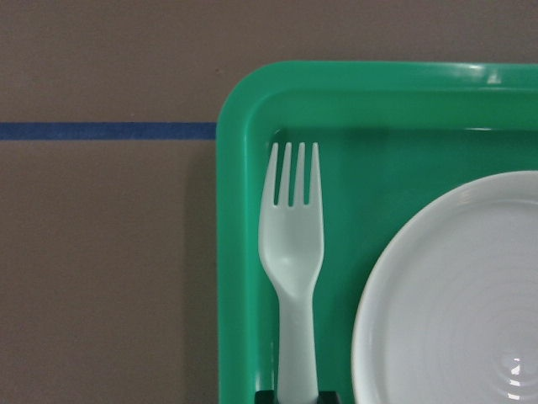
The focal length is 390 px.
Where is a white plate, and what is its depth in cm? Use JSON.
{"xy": [445, 332], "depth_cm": 19.6}
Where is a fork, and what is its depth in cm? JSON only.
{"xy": [290, 231], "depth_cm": 16.0}
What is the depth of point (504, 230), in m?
0.202
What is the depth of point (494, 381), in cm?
19.5
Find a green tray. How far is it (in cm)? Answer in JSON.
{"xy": [404, 132], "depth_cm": 21.1}
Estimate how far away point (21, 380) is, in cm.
20.2
